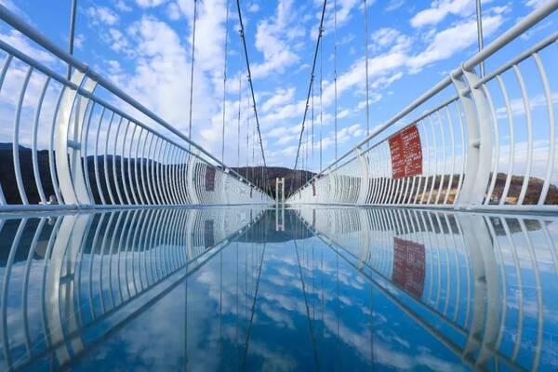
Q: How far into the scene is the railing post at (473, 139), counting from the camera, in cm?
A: 341.1 cm
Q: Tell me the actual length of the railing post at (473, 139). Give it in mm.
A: 1200 mm
